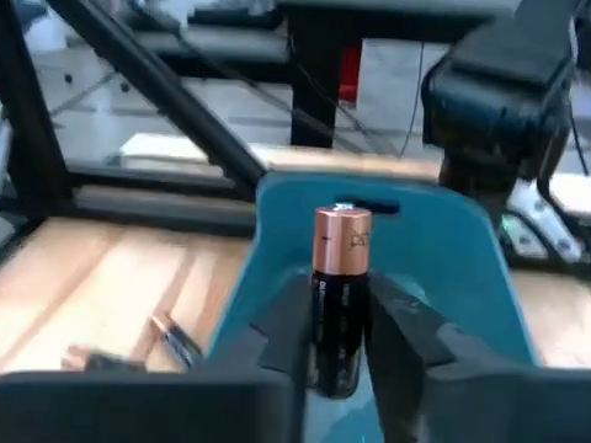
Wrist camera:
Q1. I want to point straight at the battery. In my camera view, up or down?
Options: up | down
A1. up

